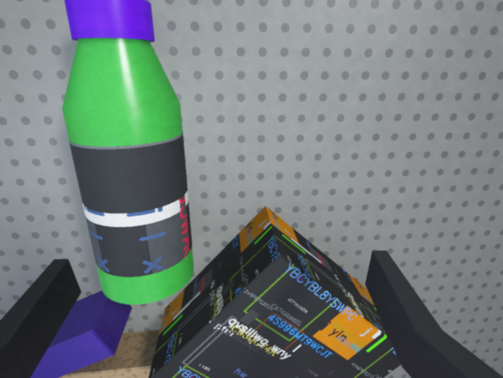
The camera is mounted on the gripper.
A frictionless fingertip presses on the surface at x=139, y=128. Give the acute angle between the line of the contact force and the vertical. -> ~26 deg
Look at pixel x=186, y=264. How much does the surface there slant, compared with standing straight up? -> ~22 deg
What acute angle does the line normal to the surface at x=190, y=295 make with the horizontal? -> ~0 deg
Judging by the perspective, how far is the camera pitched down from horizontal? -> ~68 deg
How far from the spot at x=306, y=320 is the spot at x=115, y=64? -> ~134 millimeters
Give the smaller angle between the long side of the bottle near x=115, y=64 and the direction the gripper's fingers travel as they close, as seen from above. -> ~89 deg
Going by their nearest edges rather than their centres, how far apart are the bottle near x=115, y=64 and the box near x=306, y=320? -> ~12 millimeters
